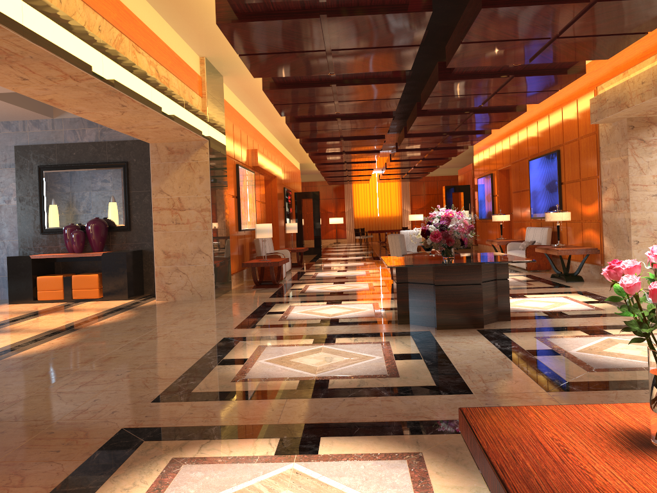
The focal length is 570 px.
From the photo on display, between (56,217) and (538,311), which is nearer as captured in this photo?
(538,311)

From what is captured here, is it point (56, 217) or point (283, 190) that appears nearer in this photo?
point (56, 217)

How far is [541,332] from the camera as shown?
5.93 m

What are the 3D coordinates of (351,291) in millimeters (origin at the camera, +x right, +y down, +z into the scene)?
(407, 1205, 10171)

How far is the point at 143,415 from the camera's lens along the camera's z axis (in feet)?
12.5

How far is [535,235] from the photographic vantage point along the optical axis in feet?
42.6

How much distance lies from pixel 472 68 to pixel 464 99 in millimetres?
1680

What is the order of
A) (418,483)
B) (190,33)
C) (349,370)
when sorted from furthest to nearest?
(190,33), (349,370), (418,483)

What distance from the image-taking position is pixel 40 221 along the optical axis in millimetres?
10974

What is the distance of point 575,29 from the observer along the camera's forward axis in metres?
6.34

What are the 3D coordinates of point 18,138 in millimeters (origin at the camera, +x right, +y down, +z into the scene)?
(-6033, -1648, 11057)

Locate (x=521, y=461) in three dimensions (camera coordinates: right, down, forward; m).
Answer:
(0.55, 0.68, 1.62)

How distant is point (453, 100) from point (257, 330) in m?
5.58

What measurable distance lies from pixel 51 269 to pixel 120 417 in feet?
26.6

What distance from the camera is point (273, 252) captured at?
1464 centimetres

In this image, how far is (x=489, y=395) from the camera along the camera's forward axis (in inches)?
155

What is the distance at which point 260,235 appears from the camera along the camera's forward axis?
11.1 meters

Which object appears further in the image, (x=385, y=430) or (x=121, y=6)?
(x=121, y=6)

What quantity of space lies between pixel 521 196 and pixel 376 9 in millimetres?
10467

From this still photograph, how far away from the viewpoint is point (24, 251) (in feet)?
36.2

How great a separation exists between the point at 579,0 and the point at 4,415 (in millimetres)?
6074

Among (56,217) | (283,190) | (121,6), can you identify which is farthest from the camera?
(283,190)

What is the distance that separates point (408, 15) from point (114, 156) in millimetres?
7241
